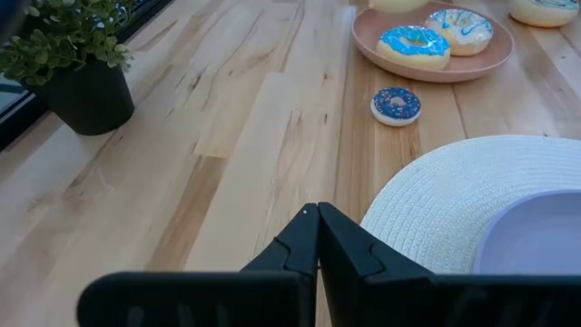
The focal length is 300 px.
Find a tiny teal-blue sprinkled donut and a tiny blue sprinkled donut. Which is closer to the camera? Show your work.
Tiny teal-blue sprinkled donut: at (416, 34), depth: about 33.8 cm
Tiny blue sprinkled donut: at (396, 107), depth: about 28.9 cm
Depths: 28.9 < 33.8
Answer: tiny blue sprinkled donut
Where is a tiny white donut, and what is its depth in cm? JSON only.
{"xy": [465, 27], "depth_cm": 35.1}
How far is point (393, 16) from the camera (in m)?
0.421
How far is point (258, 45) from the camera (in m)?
0.406
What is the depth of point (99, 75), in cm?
25.4
